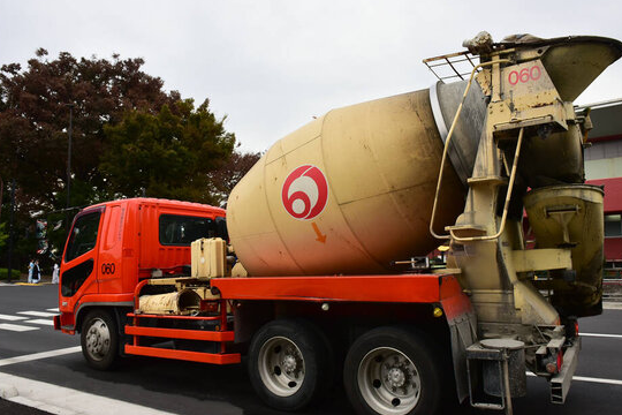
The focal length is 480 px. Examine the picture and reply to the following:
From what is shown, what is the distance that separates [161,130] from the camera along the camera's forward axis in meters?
25.2

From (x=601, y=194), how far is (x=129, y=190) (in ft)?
84.7

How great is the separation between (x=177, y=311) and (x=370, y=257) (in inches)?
106

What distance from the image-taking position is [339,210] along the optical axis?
15.8 feet

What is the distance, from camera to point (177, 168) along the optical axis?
2466 centimetres

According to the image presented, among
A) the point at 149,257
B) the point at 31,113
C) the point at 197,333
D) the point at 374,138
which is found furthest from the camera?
the point at 31,113

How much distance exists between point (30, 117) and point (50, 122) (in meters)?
1.36

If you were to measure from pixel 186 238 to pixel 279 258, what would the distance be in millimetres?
2754

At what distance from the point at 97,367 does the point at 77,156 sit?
26470mm

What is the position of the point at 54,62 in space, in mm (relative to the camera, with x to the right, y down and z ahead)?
(-16985, -9577, 32361)

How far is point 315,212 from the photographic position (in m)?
4.94

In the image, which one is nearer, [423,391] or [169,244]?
[423,391]

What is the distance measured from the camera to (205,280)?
6.27m

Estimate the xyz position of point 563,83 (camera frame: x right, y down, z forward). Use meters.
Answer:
(2.31, -1.13, 4.39)

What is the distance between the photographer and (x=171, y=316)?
20.1ft

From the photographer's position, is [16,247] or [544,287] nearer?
[544,287]

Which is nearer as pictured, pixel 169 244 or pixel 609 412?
pixel 609 412

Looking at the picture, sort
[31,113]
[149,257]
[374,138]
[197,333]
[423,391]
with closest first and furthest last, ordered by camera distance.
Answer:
[423,391] → [374,138] → [197,333] → [149,257] → [31,113]

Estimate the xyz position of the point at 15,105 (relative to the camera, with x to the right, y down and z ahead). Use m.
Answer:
(-19.03, -6.56, 31.45)

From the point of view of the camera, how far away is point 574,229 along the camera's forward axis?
4581 millimetres

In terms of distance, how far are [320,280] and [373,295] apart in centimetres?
58

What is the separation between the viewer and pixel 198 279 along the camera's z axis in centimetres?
630

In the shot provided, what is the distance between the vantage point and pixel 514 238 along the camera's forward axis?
4.89 metres
